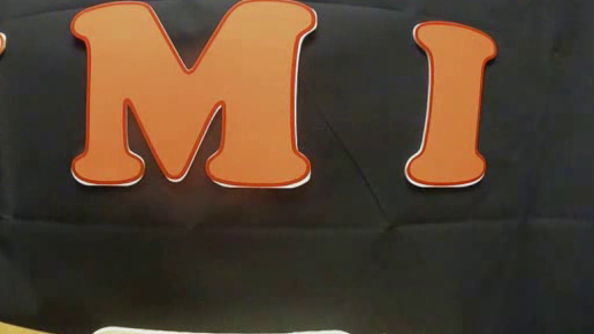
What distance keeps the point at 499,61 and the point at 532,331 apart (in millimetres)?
707

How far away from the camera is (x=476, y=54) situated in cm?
53.7

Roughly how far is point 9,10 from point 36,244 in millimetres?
472

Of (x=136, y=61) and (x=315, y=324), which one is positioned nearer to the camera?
(x=136, y=61)

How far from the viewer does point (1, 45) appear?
0.432 m

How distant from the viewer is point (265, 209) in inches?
21.43

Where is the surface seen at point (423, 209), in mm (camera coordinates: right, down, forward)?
(208, 76, 579)

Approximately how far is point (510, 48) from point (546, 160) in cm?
24.7

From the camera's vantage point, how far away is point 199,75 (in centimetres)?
48.6

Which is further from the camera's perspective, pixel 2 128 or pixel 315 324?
pixel 315 324

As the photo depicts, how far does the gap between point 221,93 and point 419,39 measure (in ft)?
1.037

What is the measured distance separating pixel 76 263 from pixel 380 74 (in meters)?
0.606

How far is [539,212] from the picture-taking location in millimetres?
615

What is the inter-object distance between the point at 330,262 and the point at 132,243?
32.2cm

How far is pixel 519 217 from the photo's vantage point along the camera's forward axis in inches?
24.03

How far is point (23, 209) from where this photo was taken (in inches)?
19.50

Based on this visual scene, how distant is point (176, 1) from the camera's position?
0.469 metres

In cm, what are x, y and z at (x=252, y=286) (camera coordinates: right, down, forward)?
(-7.0, 22.1, 57.2)

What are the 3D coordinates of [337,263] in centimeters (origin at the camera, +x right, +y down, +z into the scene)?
(6.9, 17.7, 58.1)

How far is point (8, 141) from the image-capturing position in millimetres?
467

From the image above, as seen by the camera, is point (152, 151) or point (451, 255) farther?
point (451, 255)
